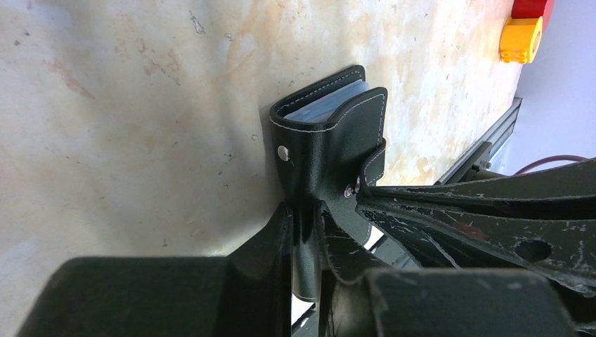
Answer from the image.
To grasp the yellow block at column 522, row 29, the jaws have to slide right.
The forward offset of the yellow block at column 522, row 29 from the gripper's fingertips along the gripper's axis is 264 millimetres.
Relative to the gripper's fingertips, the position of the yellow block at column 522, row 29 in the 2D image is higher.
